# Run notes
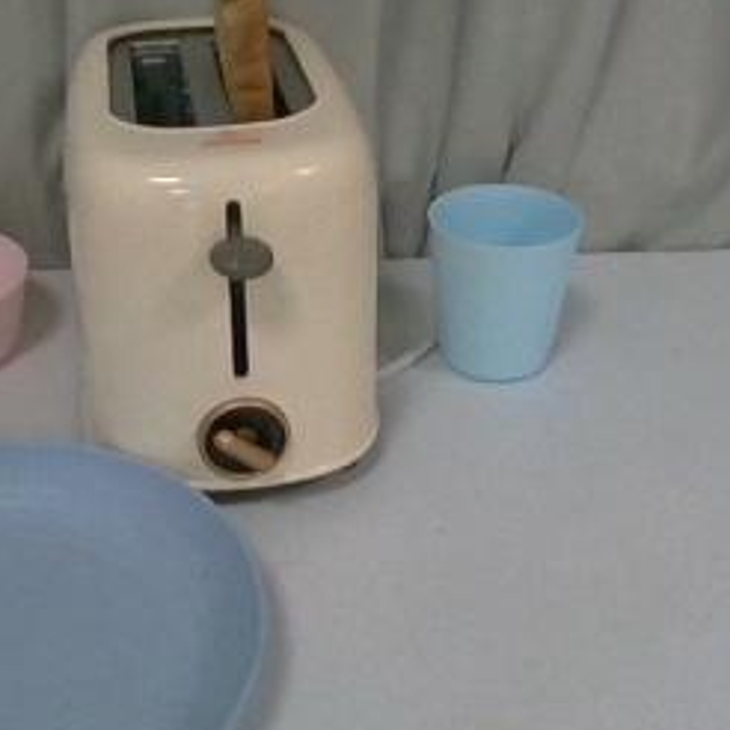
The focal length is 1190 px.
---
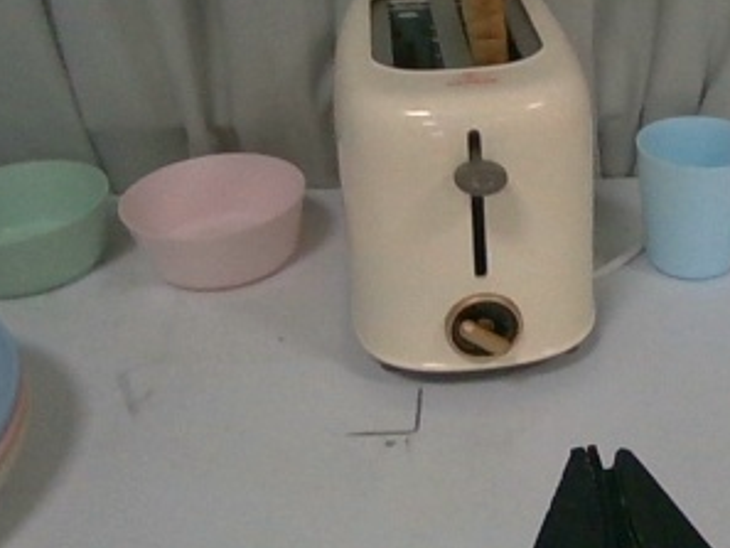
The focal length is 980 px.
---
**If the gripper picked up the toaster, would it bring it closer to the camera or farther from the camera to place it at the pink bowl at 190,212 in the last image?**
farther

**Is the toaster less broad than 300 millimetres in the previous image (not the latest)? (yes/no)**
yes

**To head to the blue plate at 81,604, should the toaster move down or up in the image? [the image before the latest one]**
down

